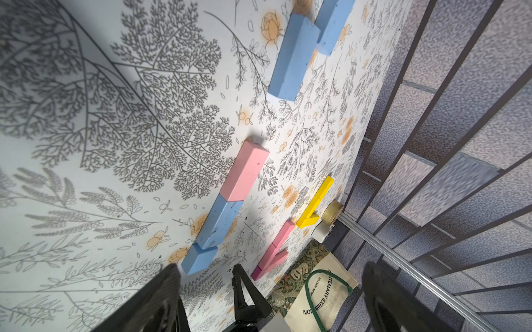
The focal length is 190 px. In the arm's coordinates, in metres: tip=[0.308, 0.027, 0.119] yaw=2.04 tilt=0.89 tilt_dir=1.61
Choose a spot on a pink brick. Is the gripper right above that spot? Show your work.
Pink brick: at (244, 172)
Going straight down, the gripper lands at: (171, 170)
Offset right in the picture ≈ 0.055 m
Offset up in the picture ≈ -0.033 m
Picture right, in the arm's axes = (cos(yaw), sin(yaw)) = (cos(2.04), sin(2.04)) = (-0.452, 0.892)
Picture up, in the arm's axes = (-sin(yaw), cos(yaw)) = (-0.892, -0.452)
Move = offset right × picture right + offset up × picture up = 0.055 × (-0.452, 0.892) + (-0.033) × (-0.892, -0.452) = (0.005, 0.064) m
New position = tip + move = (0.308, 0.027) + (0.005, 0.064) = (0.313, 0.091) m
Length of the move = √(0.005² + 0.064²) = 0.064 m
Lined up (within 0.02 m)? 0.064 ≥ 0.02, so no
